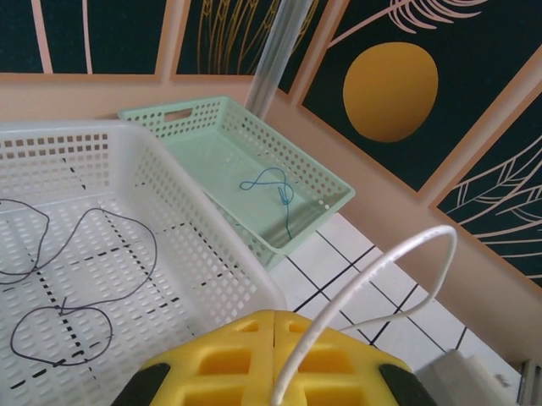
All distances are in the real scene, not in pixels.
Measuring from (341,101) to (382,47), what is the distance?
0.396 ft

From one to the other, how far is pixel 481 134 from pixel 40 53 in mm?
653

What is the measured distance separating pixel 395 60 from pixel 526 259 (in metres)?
0.396

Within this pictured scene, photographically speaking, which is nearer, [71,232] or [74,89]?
[71,232]

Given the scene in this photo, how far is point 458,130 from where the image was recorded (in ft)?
1.806

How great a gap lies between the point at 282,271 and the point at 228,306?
141 millimetres

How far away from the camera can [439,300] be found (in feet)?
2.097

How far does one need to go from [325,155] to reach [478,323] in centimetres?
43.4

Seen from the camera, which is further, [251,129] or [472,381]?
[251,129]

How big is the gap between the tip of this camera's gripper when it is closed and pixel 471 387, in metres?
0.095

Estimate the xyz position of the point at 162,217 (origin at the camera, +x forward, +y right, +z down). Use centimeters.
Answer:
(44.7, -14.3, 1.7)

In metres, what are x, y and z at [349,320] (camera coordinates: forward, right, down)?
(0.481, 0.115, 0.167)

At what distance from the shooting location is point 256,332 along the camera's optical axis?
0.255ft

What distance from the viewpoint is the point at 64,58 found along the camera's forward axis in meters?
0.459

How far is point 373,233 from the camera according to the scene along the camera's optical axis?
0.700 metres

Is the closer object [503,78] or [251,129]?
[503,78]

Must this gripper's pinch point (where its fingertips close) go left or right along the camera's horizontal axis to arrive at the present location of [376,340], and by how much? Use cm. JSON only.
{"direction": "right", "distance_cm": 15.1}

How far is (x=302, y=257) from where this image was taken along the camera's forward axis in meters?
0.541

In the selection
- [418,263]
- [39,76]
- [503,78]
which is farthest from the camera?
[418,263]

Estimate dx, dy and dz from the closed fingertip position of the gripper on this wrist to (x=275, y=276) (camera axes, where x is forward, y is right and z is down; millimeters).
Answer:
(398, 8, 70)

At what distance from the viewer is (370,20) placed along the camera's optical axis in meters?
0.596

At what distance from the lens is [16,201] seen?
1.321 feet

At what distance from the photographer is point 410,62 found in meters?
0.572

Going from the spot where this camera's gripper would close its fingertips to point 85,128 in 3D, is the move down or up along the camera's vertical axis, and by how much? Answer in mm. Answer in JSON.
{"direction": "up", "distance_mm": 131}

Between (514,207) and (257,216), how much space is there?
0.412 metres

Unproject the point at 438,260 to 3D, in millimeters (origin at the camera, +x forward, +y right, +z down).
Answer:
(625, 317, 105)

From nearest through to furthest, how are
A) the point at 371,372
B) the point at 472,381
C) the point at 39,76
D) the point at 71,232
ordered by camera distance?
the point at 371,372 → the point at 472,381 → the point at 71,232 → the point at 39,76
